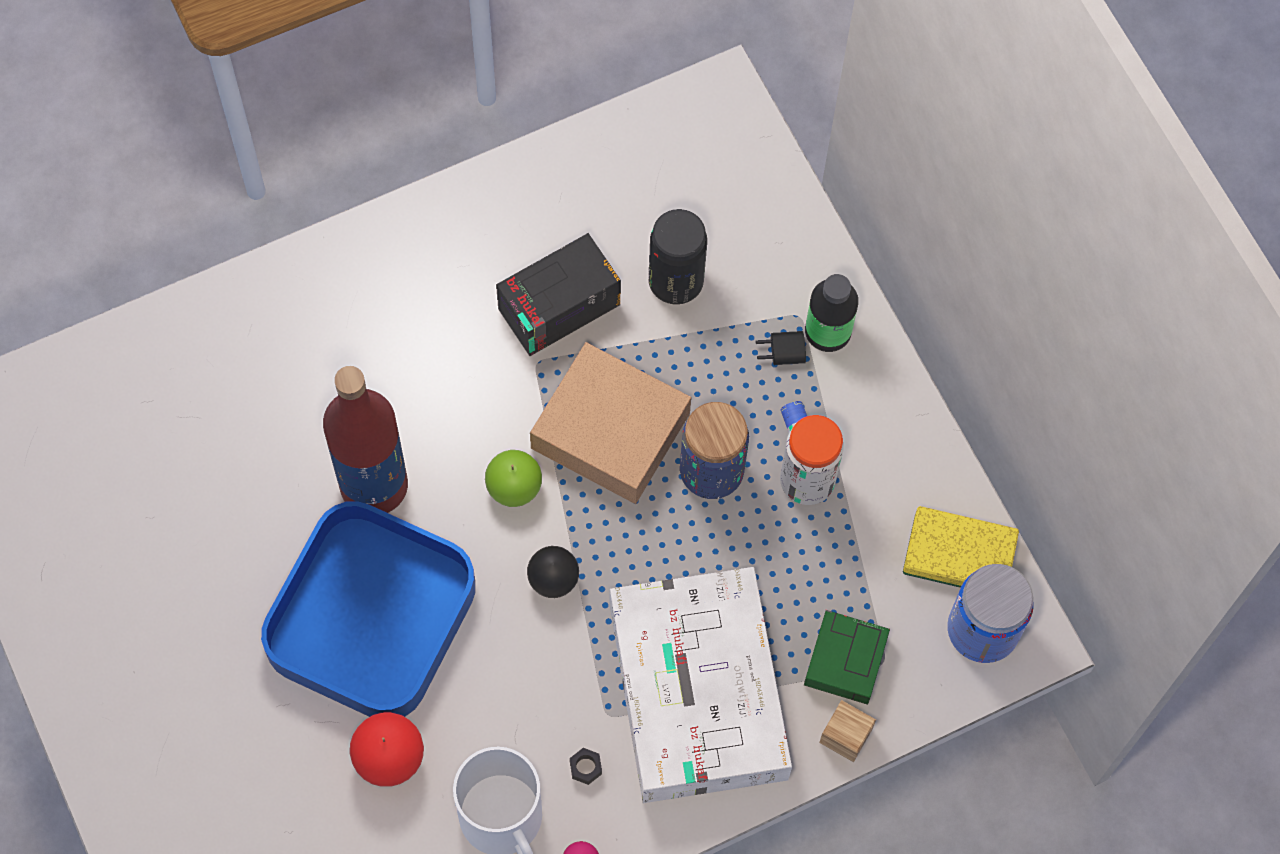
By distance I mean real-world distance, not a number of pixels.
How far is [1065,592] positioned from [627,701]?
82.0cm

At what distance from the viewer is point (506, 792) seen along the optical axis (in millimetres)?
2716

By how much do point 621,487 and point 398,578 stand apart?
263mm

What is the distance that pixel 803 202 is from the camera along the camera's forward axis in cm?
298.1

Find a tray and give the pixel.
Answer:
(369, 610)

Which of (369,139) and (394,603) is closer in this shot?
(394,603)

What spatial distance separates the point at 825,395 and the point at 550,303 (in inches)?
12.87

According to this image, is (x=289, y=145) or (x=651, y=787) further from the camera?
(x=289, y=145)

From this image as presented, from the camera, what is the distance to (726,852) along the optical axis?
11.525 ft

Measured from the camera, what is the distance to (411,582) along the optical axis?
2.801 m

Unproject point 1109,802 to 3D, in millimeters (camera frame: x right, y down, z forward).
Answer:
(648, 518, 3546)

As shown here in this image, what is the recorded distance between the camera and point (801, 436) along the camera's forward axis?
2.736m

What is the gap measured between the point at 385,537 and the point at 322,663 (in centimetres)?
15.7

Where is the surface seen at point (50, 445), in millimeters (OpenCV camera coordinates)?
(-655, 21, 2857)

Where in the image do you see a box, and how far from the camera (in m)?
(846,657), 2.749 m

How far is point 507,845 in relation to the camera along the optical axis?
8.708 feet

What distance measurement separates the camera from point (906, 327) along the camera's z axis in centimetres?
348.1

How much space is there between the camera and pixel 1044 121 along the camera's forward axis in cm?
270.8

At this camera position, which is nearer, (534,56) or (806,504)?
(806,504)
